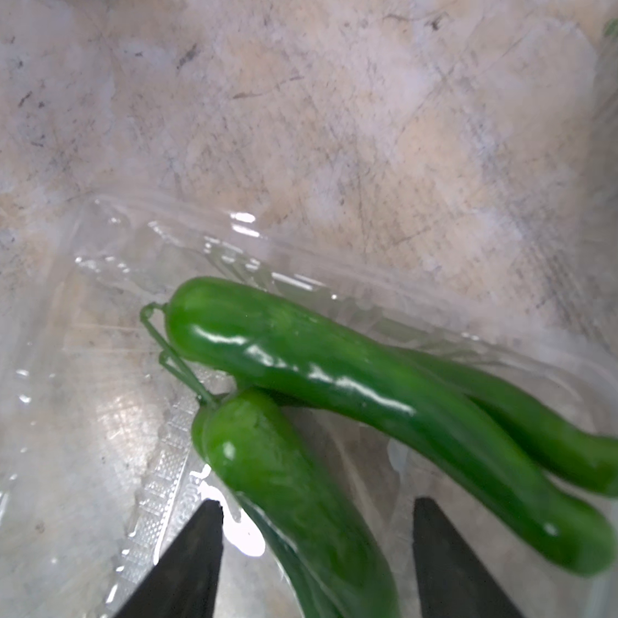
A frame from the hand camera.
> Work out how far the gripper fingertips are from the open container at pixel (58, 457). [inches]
Roughly 4.0 inches
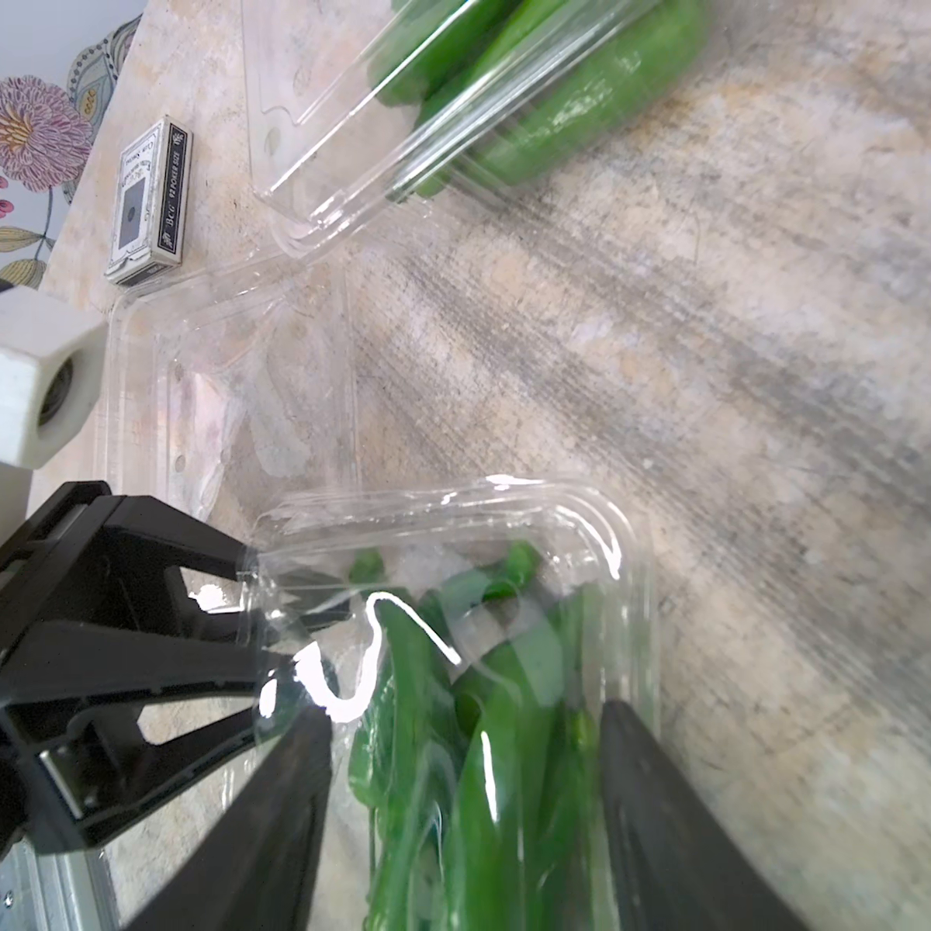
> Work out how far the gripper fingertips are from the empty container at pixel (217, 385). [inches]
Roughly 9.9 inches
